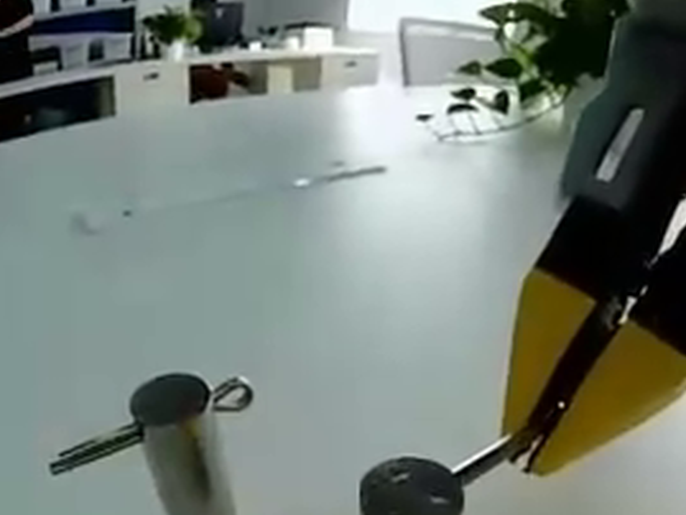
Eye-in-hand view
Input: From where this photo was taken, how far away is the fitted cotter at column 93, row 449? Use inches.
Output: Roughly 4.1in.
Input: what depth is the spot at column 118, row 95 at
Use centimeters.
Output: Roughly 253.4cm.
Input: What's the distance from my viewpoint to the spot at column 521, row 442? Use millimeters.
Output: Roughly 121mm.
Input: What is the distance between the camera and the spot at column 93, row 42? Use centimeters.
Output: Roughly 436.8cm.
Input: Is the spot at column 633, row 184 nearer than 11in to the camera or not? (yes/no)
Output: Yes.
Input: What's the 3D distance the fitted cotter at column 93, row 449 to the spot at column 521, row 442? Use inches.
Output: Roughly 4.0in.
